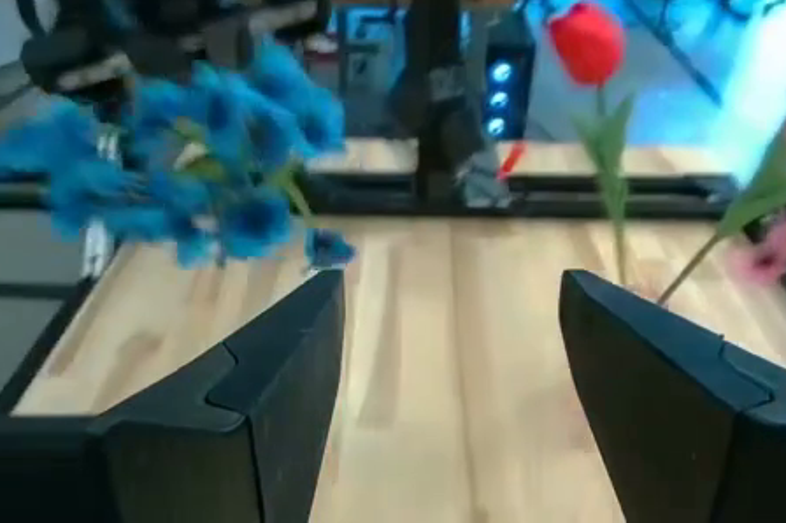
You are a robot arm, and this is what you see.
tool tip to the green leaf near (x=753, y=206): 0.30 m
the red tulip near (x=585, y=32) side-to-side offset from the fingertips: 0.08 m right
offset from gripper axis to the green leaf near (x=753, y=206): 0.19 m right, 0.07 m down
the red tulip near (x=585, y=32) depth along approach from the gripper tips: 0.22 m
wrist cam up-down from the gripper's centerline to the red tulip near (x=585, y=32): 0.03 m up
